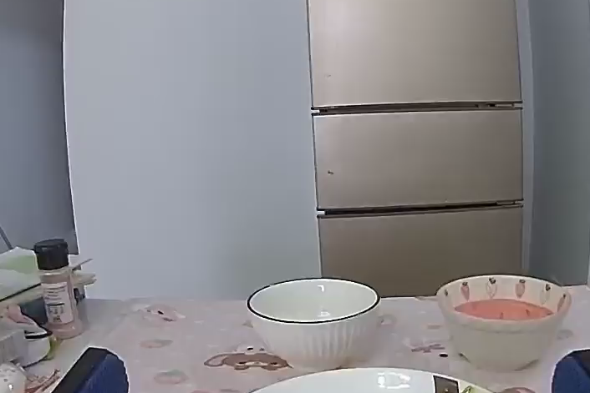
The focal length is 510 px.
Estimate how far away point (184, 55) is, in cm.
166.6
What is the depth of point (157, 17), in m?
1.637
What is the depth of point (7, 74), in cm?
283.5
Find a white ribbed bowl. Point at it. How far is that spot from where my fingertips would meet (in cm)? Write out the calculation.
Where the fingertips would meet: at (339, 337), depth ≈ 13.1 cm
White ribbed bowl: at (320, 305), depth ≈ 49.6 cm
Forward = object depth − fingertip depth = 49.6 − 13.1 = 36.5 cm
Right of the fingertips ≈ -2.0 cm
Down from the fingertips ≈ 6.5 cm
Total distance = √(forward² + right² + down²) = √(36.5² + (-2.0)² + 6.5²) = 37.1 cm
